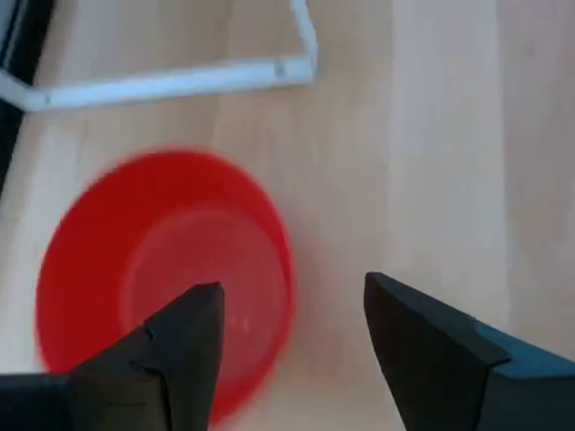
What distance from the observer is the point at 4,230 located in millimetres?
230

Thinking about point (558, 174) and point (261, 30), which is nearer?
point (558, 174)

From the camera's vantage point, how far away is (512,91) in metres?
0.17

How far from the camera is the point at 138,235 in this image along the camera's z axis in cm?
19.7

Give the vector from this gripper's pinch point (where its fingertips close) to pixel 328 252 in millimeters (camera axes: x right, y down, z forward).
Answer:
(17, -4, 63)

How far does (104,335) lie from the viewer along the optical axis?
17.6cm

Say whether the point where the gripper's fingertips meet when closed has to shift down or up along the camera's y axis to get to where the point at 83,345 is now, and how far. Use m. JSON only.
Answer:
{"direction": "down", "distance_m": 0.038}

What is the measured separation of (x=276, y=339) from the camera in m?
0.17

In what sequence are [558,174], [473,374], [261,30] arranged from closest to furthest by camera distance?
[473,374]
[558,174]
[261,30]

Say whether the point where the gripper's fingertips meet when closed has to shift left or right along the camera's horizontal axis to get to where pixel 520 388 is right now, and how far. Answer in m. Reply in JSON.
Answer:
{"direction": "right", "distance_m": 0.030}

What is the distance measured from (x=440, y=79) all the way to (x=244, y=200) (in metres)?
0.10

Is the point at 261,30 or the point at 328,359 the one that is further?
the point at 261,30

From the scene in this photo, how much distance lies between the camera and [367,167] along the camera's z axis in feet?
0.58

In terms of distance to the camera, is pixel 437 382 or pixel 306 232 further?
pixel 306 232

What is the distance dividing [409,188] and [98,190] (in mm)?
140

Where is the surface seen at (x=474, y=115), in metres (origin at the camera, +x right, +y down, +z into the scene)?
(0.079, -0.042, 0.171)

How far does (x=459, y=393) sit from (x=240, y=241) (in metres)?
0.13

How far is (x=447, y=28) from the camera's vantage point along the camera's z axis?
18.4 cm

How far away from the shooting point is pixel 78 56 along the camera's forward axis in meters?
0.25

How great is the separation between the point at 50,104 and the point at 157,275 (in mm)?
149

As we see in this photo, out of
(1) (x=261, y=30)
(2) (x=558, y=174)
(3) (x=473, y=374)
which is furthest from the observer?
(1) (x=261, y=30)

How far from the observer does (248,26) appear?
21.6cm

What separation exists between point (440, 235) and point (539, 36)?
95mm

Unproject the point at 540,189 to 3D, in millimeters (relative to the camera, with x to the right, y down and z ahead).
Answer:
(97, -10, 157)

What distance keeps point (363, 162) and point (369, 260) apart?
4.5 cm

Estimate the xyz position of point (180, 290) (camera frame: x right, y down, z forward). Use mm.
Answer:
(-53, 37, 186)

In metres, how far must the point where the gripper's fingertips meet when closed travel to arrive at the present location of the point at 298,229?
0.07
